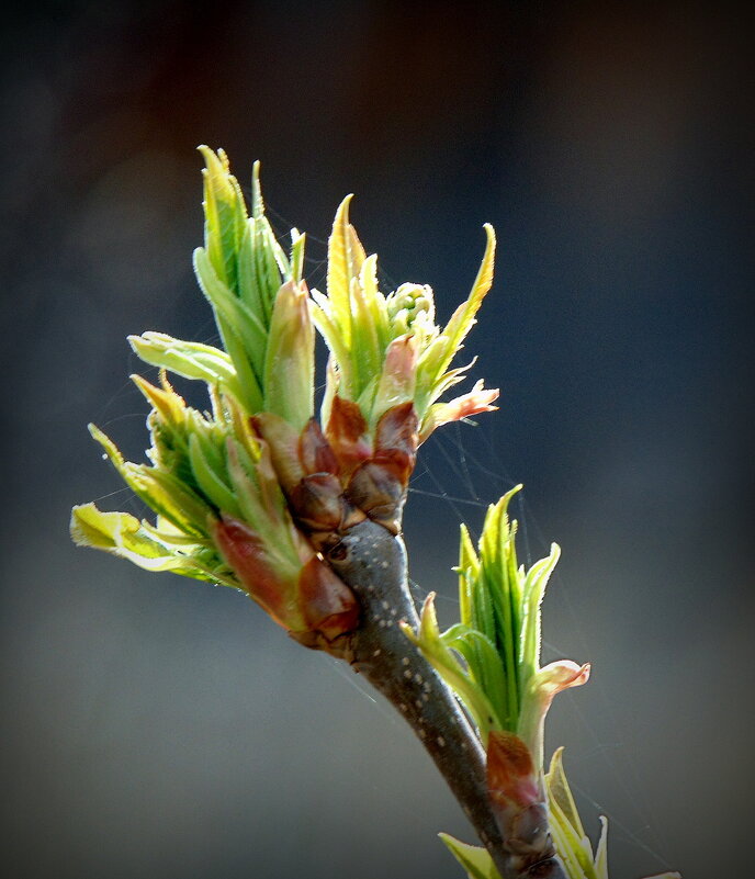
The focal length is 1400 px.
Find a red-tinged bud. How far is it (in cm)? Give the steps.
Pixel: (289, 582)
Edge pixels: (214, 525), (352, 630)
Apparent size = √((352 − 214)² + (630 − 525)²) = 173 px
Real size ≈ 1.6 cm
Depth = focal length × real size ÷ apparent size = 1400 × 1.6 ÷ 173 = 12.9 cm
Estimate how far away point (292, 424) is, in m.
0.13
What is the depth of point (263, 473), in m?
0.13
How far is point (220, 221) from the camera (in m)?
0.14
